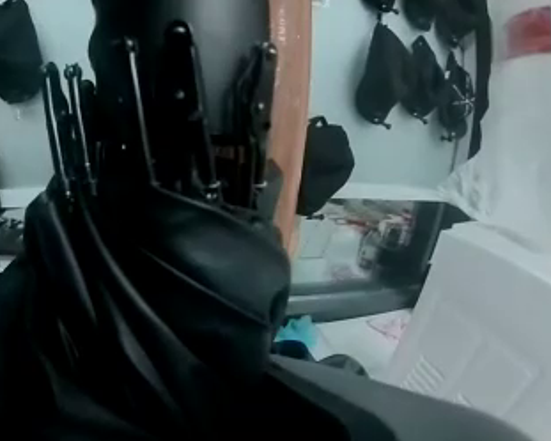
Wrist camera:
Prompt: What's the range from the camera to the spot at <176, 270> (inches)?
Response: 2.5

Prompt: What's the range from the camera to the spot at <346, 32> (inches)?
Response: 26.3

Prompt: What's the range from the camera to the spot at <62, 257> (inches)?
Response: 2.2

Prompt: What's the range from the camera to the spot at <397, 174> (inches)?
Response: 34.6

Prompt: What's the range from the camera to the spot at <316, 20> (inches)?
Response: 24.5

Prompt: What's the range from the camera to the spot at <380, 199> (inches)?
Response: 34.6

